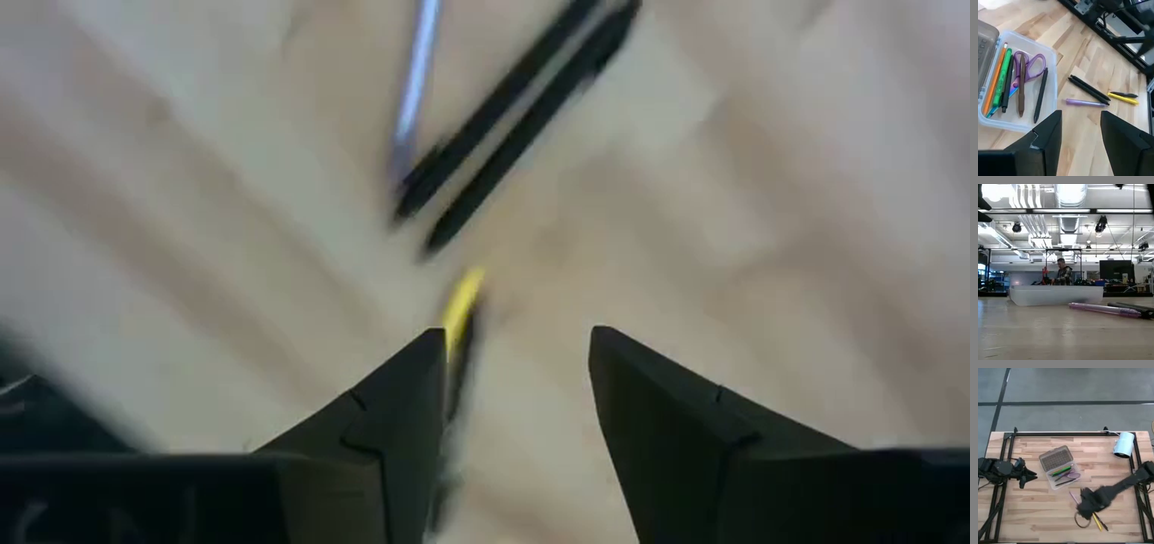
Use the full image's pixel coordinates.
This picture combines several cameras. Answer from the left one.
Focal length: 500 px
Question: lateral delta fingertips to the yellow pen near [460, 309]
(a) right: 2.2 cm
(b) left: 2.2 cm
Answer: b

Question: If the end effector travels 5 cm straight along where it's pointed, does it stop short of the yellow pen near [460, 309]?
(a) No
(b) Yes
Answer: b

